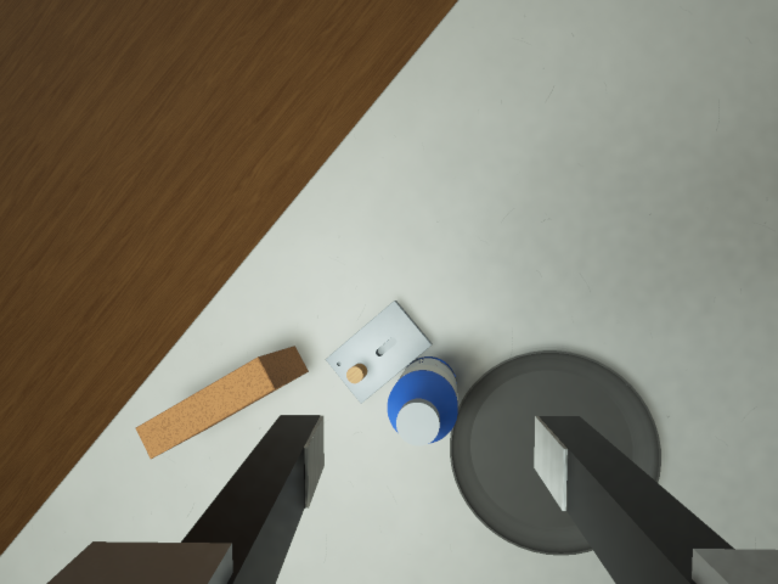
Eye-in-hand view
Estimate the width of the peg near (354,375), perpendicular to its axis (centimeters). 1.6 cm
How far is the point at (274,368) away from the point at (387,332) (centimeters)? 11.5 cm
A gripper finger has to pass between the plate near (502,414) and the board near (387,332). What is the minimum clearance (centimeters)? 5.5 cm
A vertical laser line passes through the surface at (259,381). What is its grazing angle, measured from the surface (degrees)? 90 degrees
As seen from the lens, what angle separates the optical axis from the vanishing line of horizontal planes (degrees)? 82 degrees
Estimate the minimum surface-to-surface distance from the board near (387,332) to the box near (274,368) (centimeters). 2.6 cm
